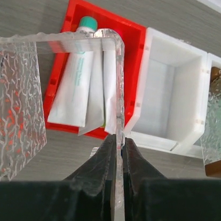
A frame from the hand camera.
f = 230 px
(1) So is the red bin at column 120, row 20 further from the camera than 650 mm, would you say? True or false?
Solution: False
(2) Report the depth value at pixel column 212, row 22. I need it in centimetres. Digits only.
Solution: 51.8
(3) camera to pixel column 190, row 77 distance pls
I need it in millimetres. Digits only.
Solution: 401
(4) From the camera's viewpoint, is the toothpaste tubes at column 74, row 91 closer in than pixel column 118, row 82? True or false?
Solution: False
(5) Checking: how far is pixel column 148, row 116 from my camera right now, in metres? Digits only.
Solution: 0.424
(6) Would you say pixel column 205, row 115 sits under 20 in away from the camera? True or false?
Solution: True
